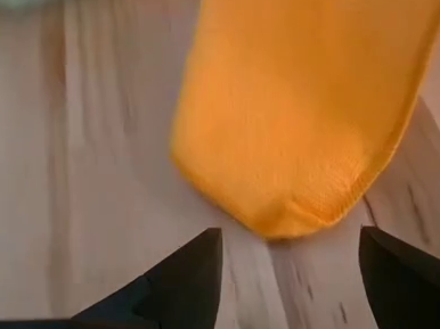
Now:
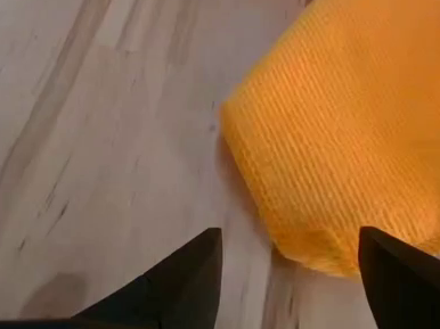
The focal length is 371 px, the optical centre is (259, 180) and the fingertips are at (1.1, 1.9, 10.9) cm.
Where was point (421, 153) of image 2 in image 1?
[332, 97]
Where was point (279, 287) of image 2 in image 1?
[283, 266]
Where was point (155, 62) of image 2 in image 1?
[117, 138]
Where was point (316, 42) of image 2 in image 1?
[211, 59]
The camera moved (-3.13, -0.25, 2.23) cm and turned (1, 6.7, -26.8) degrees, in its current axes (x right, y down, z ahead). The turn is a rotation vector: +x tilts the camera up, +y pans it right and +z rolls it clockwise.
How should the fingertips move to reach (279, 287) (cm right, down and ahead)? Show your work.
In image 1: (283, 266)
Lens distortion: small
Corrected for the turn = (283, 266) rotated by (-1, -6.7, 26.8) degrees = (198, 265)
Disparity in x = 198 − 279 = -81 px
Pixels from centre = 198 − 259 = -61 px
Depth = (focal length × move right − pixels from centre × move ahead) / disparity = (371 × (-3.13) − (-61) × 2.23) / (-81) = (-1161.23 − (-136.03)) / (-81) = -1025.2 / (-81) = 12.7 cm
Right of the camera = (x − centre x) × depth / focal length = (279 − 259) × 12.7 / 371 = 0.7 cm
Down from the camera = (y − centre y) × depth / focal length = (287 − 180) × 12.7 / 371 = 3.7 cm
Offset = (right, down, depth) − fingertips = (0.7, 3.7, 12.7) − (1.1, 1.9, 10.9) = (-0.4, 1.8, 1.8) cm
Between the fingers? no
